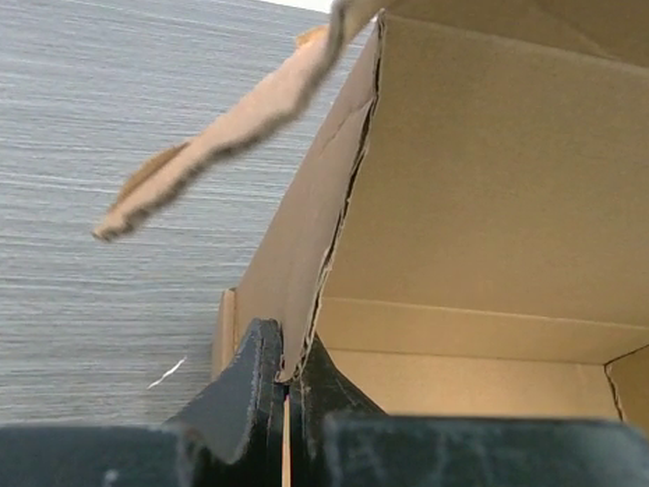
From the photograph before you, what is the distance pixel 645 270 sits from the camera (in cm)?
22.7

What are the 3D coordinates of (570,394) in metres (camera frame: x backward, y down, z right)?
(-0.343, 0.094, 0.153)

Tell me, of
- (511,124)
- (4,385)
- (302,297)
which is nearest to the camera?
(302,297)

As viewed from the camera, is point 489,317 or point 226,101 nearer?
point 489,317

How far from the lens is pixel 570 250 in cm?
20.9

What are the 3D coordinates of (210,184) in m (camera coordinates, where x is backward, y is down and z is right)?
(-0.349, -0.037, -0.073)

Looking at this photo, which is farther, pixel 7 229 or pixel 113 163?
pixel 113 163

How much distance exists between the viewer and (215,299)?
0.308 meters

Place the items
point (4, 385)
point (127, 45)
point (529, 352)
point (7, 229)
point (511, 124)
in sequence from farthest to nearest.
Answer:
point (127, 45), point (529, 352), point (7, 229), point (4, 385), point (511, 124)

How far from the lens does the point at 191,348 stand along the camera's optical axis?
0.288 m

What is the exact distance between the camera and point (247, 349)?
0.404 ft

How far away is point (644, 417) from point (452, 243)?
21.5 centimetres

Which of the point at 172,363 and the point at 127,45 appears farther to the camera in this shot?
the point at 127,45

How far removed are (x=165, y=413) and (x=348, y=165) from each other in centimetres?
20.1

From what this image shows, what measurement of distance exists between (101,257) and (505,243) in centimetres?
21.4

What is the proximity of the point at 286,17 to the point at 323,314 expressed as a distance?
1.000ft

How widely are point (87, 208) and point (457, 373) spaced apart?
239 mm

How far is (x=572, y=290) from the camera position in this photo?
0.807ft

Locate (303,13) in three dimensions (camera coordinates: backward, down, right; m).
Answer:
(-0.476, -0.196, -0.018)

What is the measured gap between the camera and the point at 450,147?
150mm

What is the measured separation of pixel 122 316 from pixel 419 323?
156mm

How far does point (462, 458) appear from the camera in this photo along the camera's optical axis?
3.3 cm

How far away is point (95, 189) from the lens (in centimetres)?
32.1
